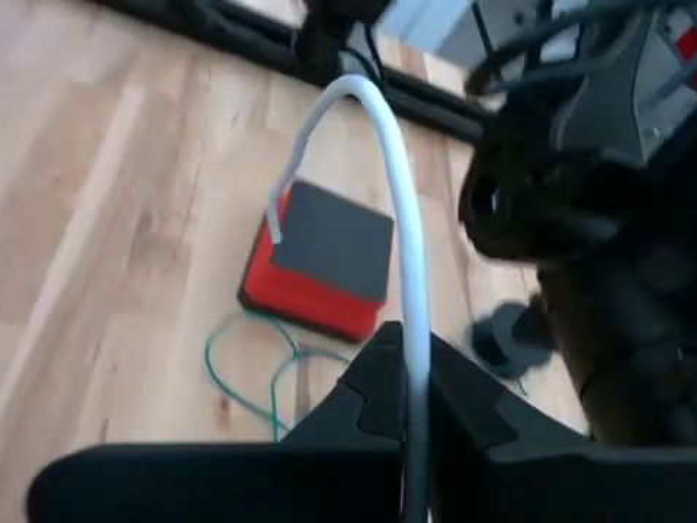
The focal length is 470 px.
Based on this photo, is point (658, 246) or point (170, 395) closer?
point (658, 246)

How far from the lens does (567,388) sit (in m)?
0.462

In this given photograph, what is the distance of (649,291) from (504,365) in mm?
291

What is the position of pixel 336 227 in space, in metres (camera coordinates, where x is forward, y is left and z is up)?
(0.374, 0.009, 0.027)

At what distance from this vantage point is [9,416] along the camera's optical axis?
269mm

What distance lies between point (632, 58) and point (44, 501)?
0.766 feet

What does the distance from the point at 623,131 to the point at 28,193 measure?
37.7 cm

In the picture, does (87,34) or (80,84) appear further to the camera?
(87,34)

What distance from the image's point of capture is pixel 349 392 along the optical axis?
0.233 feet

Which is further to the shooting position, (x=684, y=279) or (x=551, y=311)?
(x=551, y=311)

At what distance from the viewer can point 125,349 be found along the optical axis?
0.313 meters

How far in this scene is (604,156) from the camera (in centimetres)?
15.6

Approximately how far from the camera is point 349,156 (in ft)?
1.684

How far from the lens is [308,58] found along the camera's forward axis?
0.525m

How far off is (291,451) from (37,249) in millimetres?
358

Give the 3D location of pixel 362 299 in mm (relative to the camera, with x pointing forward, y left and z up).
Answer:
(350, -11, -29)

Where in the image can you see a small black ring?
(507, 337)

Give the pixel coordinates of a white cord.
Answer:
(404, 207)

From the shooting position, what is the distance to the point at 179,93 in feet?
1.501
